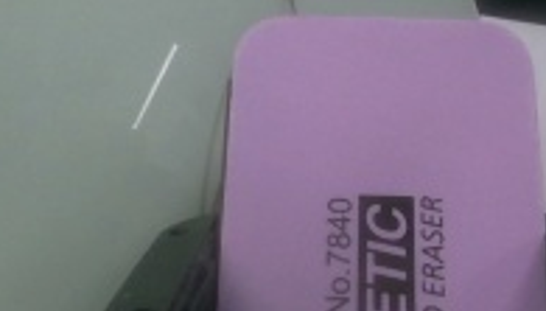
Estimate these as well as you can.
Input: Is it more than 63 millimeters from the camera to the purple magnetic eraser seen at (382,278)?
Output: yep
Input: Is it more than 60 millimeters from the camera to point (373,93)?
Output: yep
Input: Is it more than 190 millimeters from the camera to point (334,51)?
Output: nope
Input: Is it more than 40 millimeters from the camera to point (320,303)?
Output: yep
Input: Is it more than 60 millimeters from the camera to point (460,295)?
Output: yep
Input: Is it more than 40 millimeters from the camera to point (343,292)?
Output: yep
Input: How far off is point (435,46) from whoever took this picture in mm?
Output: 91
